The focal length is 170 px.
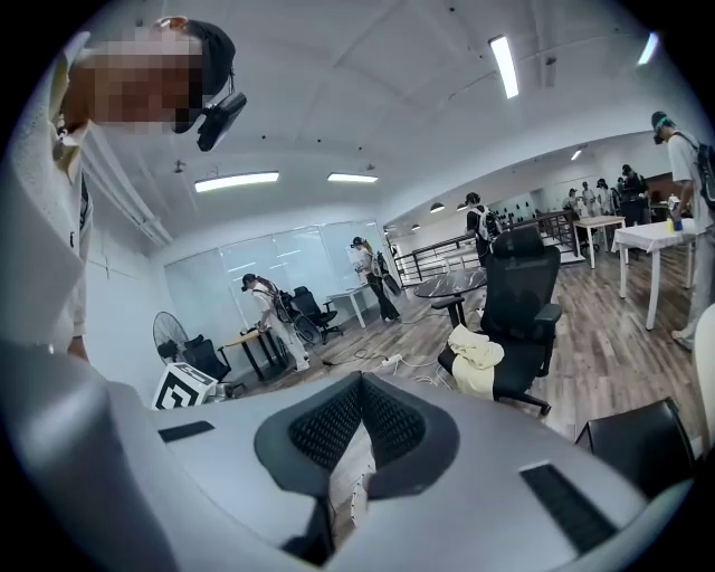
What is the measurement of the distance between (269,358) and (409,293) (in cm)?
423.5

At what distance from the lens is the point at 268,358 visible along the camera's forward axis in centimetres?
323.5

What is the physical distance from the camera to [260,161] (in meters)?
2.862

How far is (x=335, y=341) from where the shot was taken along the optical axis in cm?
332.9

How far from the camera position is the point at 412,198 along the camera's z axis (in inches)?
186.57

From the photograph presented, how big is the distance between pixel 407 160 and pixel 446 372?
221.51 inches

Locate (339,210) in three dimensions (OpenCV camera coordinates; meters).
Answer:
(-0.617, -2.588, 5.074)

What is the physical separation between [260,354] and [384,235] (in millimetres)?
5333

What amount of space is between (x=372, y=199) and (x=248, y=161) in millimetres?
4251

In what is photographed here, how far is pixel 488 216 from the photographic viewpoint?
218.2 centimetres

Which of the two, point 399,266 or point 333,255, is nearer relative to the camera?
point 333,255

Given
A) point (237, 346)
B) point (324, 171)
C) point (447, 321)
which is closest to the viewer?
point (447, 321)

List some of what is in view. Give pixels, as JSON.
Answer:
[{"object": "distant people", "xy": [592, 199]}]

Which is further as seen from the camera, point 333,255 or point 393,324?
point 333,255

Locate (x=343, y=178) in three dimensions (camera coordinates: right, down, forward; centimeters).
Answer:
(-34.4, -264.3, 348.8)

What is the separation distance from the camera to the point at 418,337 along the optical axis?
2285mm

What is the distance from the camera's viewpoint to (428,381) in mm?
1385

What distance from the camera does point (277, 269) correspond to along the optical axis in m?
3.923
